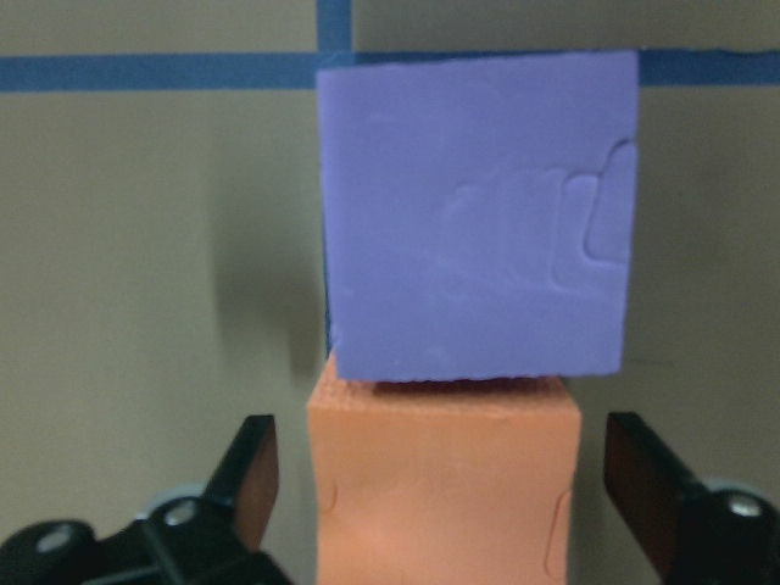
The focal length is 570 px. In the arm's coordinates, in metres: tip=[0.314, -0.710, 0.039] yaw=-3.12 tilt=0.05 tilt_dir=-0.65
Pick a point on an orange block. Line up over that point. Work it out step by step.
Orange block: at (445, 488)
Going straight down, the gripper lands at: (441, 428)
Gap right in the image ≈ 0.001 m
Gap up in the image ≈ 0.001 m
Image right, in the arm's axes = (cos(yaw), sin(yaw)) = (cos(-3.12), sin(-3.12)) = (-1.000, -0.022)
Image up, in the arm's axes = (-sin(yaw), cos(yaw)) = (0.022, -1.000)
Move = gap right * image right + gap up * image up = 0.001 * (-1.000, -0.022) + 0.001 * (0.022, -1.000) = (-0.001, -0.001) m
Goal = tip + move = (0.314, -0.710) + (-0.001, -0.001) = (0.313, -0.711) m
Distance to move = sqrt((-0.001)^2 + (-0.001)^2) = 0.001 m
Lined up to begin with (within 0.02 m)? 0.001 < 0.02, so yes
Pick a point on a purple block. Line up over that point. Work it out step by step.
Purple block: at (482, 219)
Going straight down, the gripper lands at: (441, 428)
Gap right in the image ≈ 0.007 m
Gap up in the image ≈ 0.060 m
Image right, in the arm's axes = (cos(yaw), sin(yaw)) = (cos(-3.12), sin(-3.12)) = (-1.000, -0.022)
Image up, in the arm's axes = (-sin(yaw), cos(yaw)) = (0.022, -1.000)
Move = gap right * image right + gap up * image up = 0.007 * (-1.000, -0.022) + 0.060 * (0.022, -1.000) = (-0.006, -0.060) m
Goal = tip + move = (0.314, -0.710) + (-0.006, -0.060) = (0.308, -0.770) m
Distance to move = sqrt((-0.006)^2 + (-0.060)^2) = 0.060 m
Lined up to begin with (within 0.02 m)? 0.060 >= 0.02, so no
